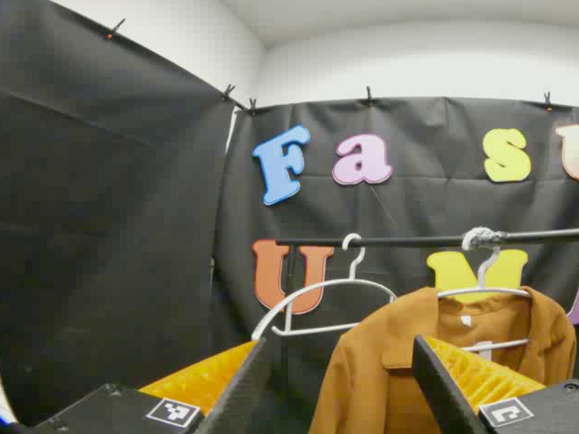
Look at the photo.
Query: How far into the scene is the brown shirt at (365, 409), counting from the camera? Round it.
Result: 26 centimeters
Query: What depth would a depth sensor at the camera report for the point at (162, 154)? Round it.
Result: 97 centimeters
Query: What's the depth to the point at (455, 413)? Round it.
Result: 7 centimeters
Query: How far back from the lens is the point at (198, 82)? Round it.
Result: 111 centimeters
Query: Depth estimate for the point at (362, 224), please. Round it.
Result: 90 centimeters
